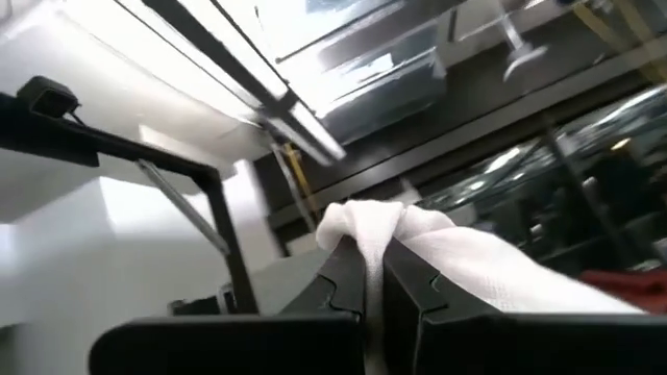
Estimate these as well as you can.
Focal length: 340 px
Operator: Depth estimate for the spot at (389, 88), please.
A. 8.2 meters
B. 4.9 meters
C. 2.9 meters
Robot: C
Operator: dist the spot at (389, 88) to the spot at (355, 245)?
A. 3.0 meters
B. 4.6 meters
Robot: A
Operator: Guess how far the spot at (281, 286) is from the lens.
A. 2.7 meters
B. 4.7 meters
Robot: A
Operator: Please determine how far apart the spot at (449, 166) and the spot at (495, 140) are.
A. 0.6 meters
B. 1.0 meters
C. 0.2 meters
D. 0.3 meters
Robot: A
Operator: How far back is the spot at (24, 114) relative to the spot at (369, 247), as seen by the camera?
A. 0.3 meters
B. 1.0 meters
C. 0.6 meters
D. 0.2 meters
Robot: A
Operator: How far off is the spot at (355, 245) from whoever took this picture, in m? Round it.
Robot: 0.1 meters.
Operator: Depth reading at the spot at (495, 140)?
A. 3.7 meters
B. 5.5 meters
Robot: A
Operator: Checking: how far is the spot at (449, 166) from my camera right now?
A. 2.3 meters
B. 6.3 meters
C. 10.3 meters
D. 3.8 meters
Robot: D
